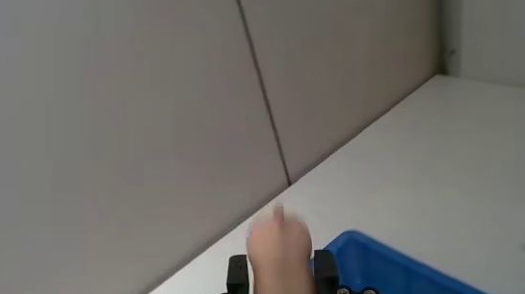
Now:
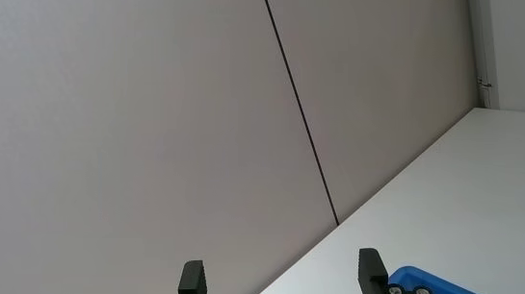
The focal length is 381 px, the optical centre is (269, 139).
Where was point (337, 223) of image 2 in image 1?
[288, 183]
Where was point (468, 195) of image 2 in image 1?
[420, 161]
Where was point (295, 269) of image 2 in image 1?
[241, 229]
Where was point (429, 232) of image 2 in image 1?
[378, 196]
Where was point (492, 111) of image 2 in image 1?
[453, 80]
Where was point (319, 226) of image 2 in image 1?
[270, 183]
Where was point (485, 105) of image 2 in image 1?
[448, 72]
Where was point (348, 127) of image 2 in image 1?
[305, 85]
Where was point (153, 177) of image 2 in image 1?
[84, 126]
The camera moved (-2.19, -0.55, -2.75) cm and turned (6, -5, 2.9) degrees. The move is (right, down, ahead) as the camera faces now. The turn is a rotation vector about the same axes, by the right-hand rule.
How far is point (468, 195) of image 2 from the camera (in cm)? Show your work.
In image 1: (420, 161)
Lens distortion: small
Corrected for the turn = (420, 161) rotated by (-6, 5, -2.9) degrees = (464, 194)
Parallax in x = 464 - 468 = -4 px, too small to triangulate
Depth ≈ 55.2 cm
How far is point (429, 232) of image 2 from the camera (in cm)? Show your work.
In image 1: (378, 196)
Lens distortion: small
Corrected for the turn = (378, 196) rotated by (-6, 5, -2.9) degrees = (422, 233)
Parallax in x = 422 - 429 = -7 px, too small to triangulate
Depth ≈ 51.1 cm
